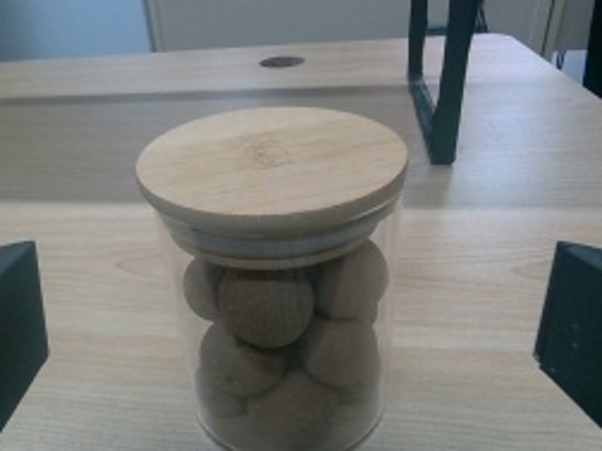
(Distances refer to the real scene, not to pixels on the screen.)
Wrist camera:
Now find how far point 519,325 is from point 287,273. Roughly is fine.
13 cm.

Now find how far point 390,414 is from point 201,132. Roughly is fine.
11 cm.

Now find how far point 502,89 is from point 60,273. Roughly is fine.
40 cm.

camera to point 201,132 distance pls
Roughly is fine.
17 cm.

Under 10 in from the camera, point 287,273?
Yes.

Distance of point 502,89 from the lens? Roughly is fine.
47 cm.

